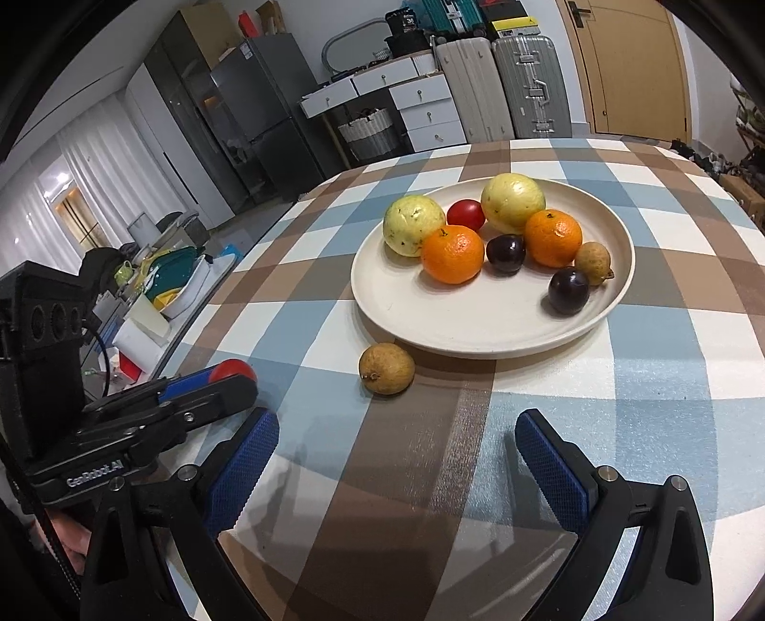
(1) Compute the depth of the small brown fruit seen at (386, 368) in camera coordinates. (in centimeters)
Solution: 14.5
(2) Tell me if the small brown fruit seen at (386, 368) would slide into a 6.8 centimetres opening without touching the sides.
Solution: Yep
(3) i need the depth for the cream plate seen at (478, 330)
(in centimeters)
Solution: 16.6
